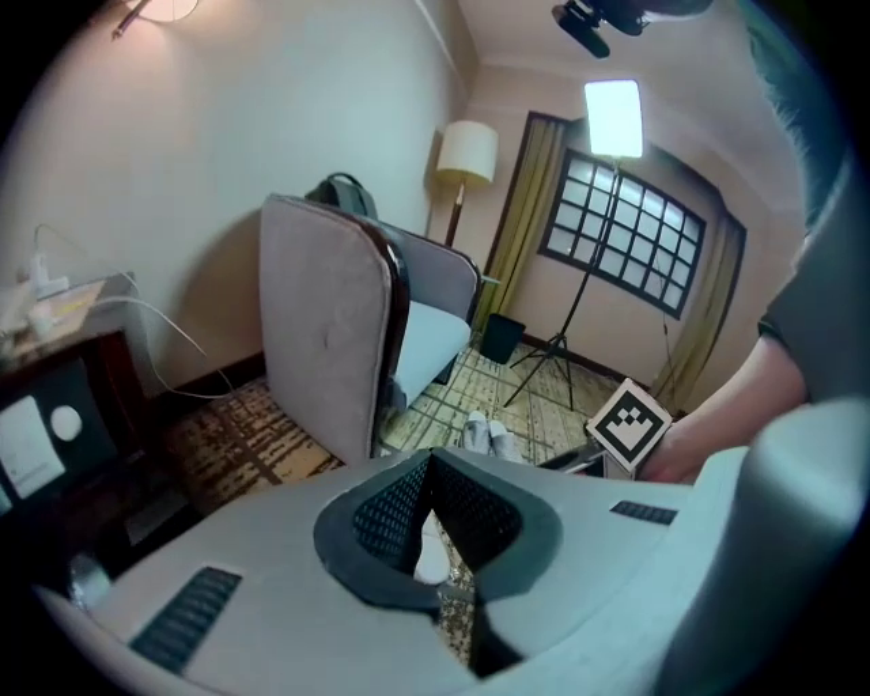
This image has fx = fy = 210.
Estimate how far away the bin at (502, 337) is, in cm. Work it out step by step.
Actual size ~ 25.1 cm
Opposite edges: (484, 334), (516, 345)
Size in the image = sqrt((516 - 484)**2 + (345 - 334)**2) = 34 px
Distance = focal length * actual size / size in the image = 210 * 25.1 / 34 = 155.0 cm
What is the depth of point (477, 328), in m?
1.999
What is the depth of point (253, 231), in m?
0.512
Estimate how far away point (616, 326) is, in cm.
171.2
